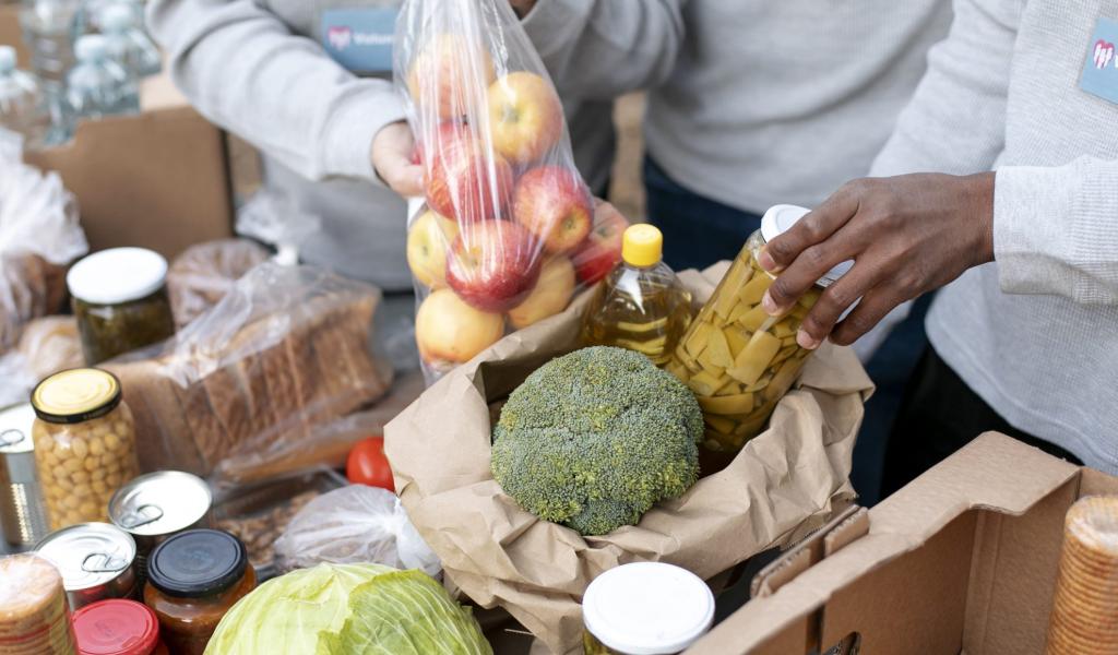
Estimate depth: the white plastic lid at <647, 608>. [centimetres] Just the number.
101.7
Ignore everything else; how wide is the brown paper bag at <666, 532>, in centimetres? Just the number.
31.7
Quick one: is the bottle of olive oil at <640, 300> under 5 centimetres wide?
no
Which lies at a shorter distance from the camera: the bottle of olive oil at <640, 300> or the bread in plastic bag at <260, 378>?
bottle of olive oil
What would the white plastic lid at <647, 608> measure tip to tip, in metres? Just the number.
0.084
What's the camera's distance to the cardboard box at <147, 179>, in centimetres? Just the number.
177.1
